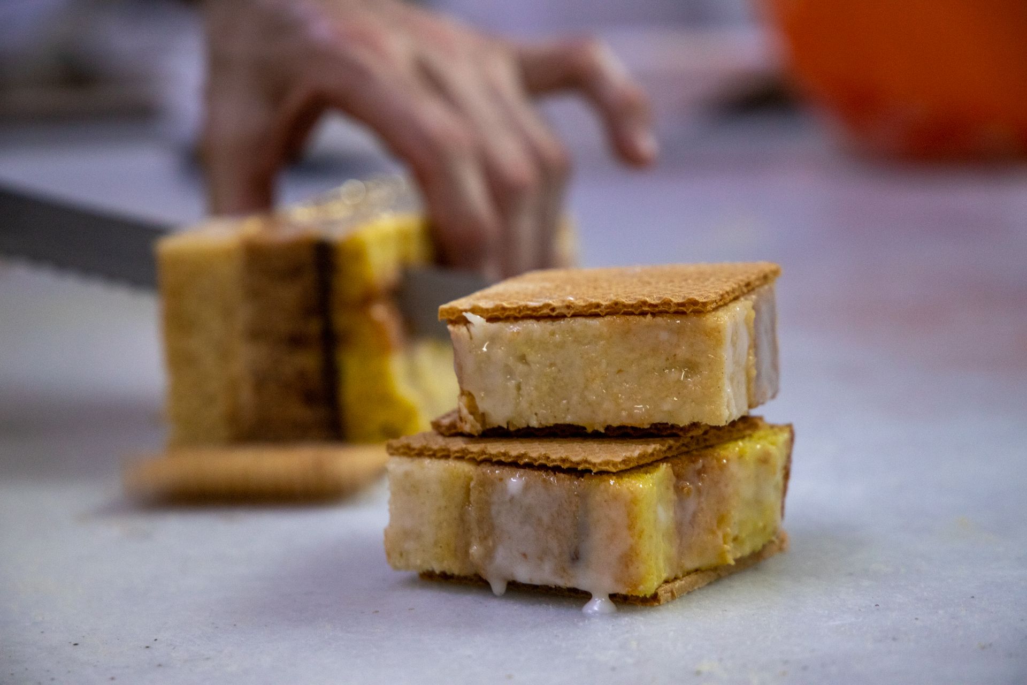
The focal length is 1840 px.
the bottom graham cracker at (660, 592) overall length (m): 0.074
width (the stack of two sandwiches at (601, 435)) (m): 0.072
the stack of two sandwiches at (601, 435) ↔ the bottom graham cracker at (660, 592) distance (m): 0.034
direct distance the graham cracker at (571, 447)–the layered cake block at (589, 509) (m): 0.014
the layered cake block at (589, 509) long side (m): 0.080
longest extent of the graham cracker at (571, 447) (m): 0.076
distance camera to the bottom graham cracker at (660, 592) (m): 0.367
